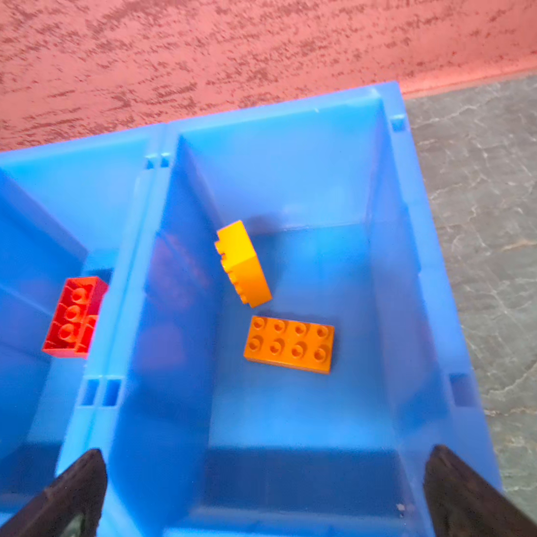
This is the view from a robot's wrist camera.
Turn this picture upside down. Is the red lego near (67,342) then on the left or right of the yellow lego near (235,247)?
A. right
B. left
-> A
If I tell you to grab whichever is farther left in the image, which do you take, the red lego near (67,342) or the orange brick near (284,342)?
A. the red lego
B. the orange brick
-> A
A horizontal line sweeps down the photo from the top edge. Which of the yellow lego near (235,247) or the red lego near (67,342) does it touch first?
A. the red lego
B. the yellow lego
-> B
